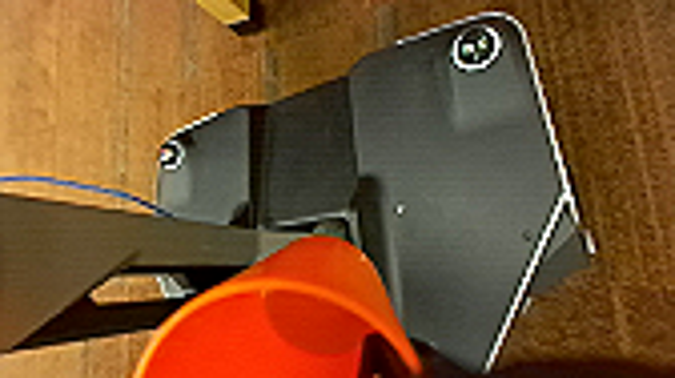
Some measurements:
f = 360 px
Question: So which is further, the point at [166, 102] or the point at [18, 162]?
Answer: The point at [18, 162]

Question: In three-dimensional space, how far apart are the point at [564, 291] and the point at [166, 102] (cm)?
Answer: 113.0 centimetres

Question: Which would the camera see as farther away: the point at [214, 311] or the point at [588, 311]?
Answer: The point at [588, 311]

Question: I'd like to know which is nearer the camera: the point at [86, 142] or the point at [564, 291].
Answer: The point at [564, 291]

Question: I need to know: is the point at [608, 38] over 50 centimetres from the camera?
Answer: Yep

